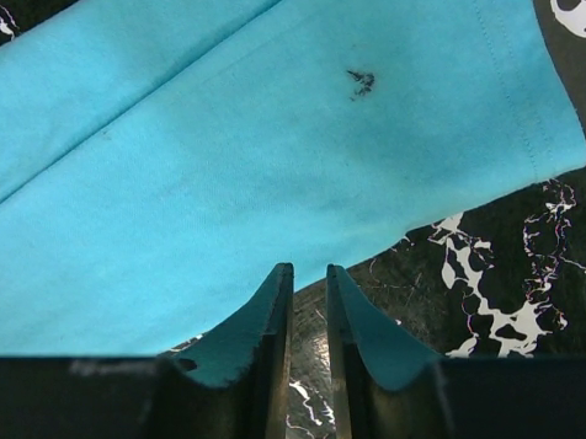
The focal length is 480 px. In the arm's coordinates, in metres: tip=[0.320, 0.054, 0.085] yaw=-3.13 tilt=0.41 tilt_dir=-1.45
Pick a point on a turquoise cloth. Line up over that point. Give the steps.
Turquoise cloth: pixel (299, 89)
Spot straight below the gripper: (317, 182)
Error right in the image ≈ -0.007 m
Error up in the image ≈ 0.041 m
Image right, in the arm's axes = (cos(yaw), sin(yaw)) = (cos(-3.13), sin(-3.13)) = (-1.000, -0.012)
Image up, in the arm's axes = (-sin(yaw), cos(yaw)) = (0.012, -1.000)
Move = error right * image right + error up * image up = -0.007 * (-1.000, -0.012) + 0.041 * (0.012, -1.000) = (0.007, -0.041) m
Goal = tip + move = (0.320, 0.054) + (0.007, -0.041) = (0.327, 0.013) m
Distance to move = sqrt(0.007^2 + (-0.041)^2) = 0.042 m
Lined up to begin with (within 0.02 m)? 0.042 >= 0.02, so no
